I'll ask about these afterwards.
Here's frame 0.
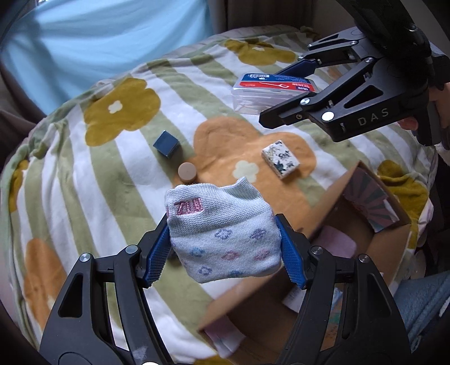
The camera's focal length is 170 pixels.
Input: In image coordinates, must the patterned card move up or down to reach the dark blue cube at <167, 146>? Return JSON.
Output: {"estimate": "up"}
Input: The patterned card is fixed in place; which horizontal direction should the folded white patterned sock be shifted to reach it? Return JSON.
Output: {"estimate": "right"}
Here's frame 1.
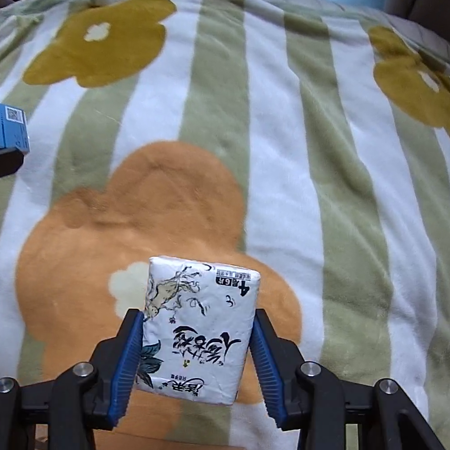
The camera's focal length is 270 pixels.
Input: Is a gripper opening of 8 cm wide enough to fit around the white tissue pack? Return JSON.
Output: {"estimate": true}
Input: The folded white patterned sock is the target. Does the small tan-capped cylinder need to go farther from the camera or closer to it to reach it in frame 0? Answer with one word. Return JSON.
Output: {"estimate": "closer"}
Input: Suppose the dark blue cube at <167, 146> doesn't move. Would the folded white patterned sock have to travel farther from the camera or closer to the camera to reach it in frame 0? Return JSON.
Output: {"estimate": "farther"}
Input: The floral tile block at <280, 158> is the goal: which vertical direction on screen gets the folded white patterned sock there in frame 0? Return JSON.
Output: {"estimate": "up"}
